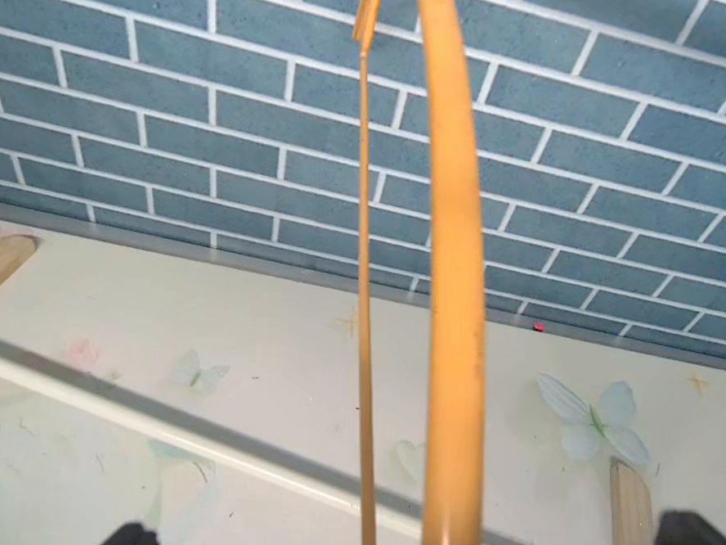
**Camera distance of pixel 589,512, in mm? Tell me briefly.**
From where the picture was taken, pixel 589,512 is about 483 mm away.

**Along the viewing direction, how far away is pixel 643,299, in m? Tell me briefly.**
Pixel 643,299 sits 0.579 m from the camera.

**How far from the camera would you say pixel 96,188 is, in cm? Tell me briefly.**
Seen from the camera, pixel 96,188 lies at a depth of 56.4 cm.

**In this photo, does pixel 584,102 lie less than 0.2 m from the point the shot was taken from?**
No

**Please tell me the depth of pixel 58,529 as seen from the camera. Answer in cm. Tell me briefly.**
The camera sees pixel 58,529 at a depth of 40.8 cm.

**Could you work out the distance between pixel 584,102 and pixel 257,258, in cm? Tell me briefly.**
Pixel 257,258 lies at a distance from pixel 584,102 of about 35.4 cm.

